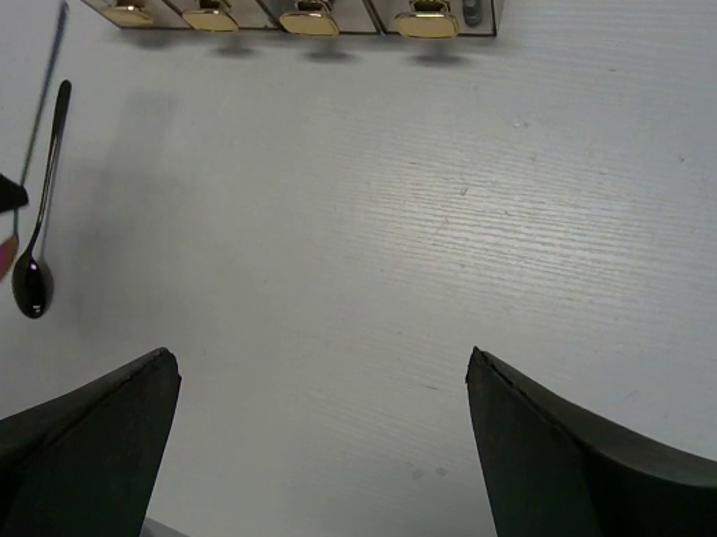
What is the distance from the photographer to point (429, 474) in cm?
33.7

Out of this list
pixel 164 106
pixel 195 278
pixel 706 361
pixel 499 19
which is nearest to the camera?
pixel 706 361

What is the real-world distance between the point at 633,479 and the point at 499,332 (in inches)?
10.88

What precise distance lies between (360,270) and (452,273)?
6.3 cm

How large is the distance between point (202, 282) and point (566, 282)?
0.26 metres

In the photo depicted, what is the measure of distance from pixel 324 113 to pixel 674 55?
8.72 inches

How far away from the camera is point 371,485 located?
1.138 ft

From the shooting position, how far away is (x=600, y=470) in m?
0.07

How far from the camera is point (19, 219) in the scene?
0.47 metres

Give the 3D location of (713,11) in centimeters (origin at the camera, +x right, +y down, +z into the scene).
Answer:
(20.6, -14.9, 32.5)

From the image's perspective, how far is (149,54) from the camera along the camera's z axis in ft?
1.48

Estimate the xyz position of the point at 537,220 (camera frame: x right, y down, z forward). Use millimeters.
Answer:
(110, -29, 339)

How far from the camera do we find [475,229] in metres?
0.35

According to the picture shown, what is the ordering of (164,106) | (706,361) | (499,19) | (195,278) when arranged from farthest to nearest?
(164,106) > (195,278) > (499,19) > (706,361)

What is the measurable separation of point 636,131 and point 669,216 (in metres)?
0.06

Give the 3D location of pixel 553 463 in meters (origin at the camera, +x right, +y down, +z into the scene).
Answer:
(0.033, 0.033, 0.089)

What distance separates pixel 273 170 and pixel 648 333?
270mm

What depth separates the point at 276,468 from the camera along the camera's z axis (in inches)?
14.52

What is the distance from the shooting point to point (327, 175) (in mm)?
387

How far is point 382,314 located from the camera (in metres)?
0.36

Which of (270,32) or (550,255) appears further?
(270,32)

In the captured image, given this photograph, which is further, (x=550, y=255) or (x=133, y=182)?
(x=133, y=182)

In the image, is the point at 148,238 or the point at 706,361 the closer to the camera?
the point at 706,361
